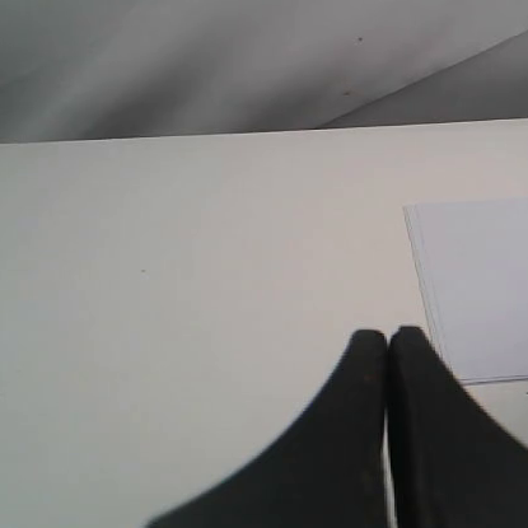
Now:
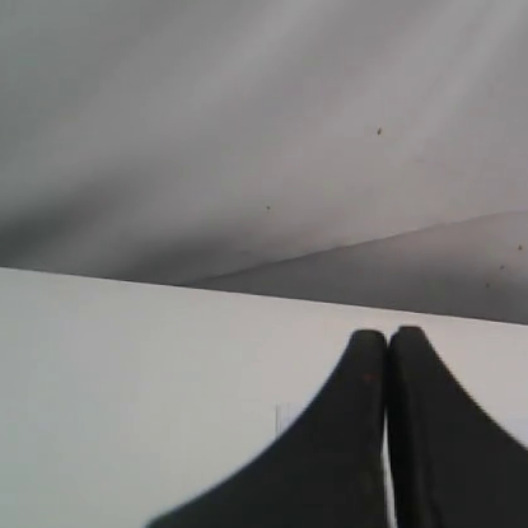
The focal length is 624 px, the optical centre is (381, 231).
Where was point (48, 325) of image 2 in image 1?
[178, 173]
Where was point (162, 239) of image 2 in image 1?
[264, 95]
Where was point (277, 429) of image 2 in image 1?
[410, 224]
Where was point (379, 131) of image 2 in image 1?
out of view
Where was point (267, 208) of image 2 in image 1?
[358, 39]
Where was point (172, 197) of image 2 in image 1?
[263, 46]
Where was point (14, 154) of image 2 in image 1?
[109, 29]
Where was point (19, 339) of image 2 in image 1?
[155, 186]
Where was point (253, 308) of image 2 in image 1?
[364, 135]
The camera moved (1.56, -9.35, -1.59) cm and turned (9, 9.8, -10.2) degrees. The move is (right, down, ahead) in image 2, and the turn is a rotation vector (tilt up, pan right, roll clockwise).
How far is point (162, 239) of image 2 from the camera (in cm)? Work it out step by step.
In image 1: (264, 95)
Lens distortion: small
Corrected for the turn = (264, 95) rotated by (-9, -9.8, 10.2) degrees = (172, 163)
Shift in y = 163 − 239 = -76 px
Pixels from centre = 163 − 231 = -68 px
Depth = (focal length × move down − pixels from centre × move ahead) / shift = (624 × (-9.35) − (-68) × (-1.59)) / (-76) = (-5834.4 − 108.12) / (-76) = -5942.52 / (-76) = 78.2 cm
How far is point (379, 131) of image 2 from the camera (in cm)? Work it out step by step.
In image 1: out of view, so can't triangulate
Estimated depth ≈ 74.1 cm
